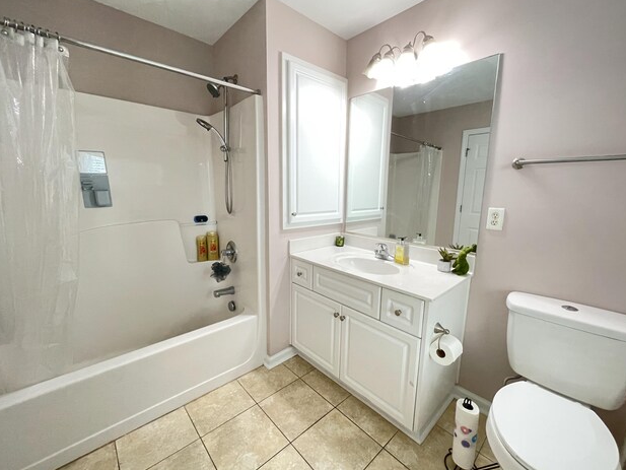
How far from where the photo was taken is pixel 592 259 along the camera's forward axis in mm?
1102

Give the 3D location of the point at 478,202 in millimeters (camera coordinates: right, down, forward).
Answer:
(903, -178, 1401)

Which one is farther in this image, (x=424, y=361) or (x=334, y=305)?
(x=334, y=305)

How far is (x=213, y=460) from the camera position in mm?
1222

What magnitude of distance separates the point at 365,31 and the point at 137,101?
5.49ft

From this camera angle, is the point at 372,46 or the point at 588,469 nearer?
the point at 588,469

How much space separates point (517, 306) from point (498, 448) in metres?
0.58

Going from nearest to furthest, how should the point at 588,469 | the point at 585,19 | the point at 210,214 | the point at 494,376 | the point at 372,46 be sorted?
the point at 588,469 < the point at 585,19 < the point at 494,376 < the point at 372,46 < the point at 210,214

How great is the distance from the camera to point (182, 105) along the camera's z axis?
2.03 m

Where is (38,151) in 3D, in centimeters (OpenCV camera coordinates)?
(-112, -34, 107)

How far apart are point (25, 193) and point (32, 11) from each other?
1.20 metres

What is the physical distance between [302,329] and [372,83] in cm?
179

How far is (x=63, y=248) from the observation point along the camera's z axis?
116 cm

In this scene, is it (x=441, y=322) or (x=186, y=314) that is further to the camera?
(x=186, y=314)

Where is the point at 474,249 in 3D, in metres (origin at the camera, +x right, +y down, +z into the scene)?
(0.90, 0.08, 1.43)

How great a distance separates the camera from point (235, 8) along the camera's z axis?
1.64 meters

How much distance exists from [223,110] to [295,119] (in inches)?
25.7

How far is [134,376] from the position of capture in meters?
1.32

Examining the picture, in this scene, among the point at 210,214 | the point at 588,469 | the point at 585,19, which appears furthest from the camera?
the point at 210,214

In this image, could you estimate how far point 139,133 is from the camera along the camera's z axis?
5.91 ft

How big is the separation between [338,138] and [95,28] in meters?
1.69

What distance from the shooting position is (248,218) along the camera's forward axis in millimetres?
1766

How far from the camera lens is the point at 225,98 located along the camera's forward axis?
1815mm
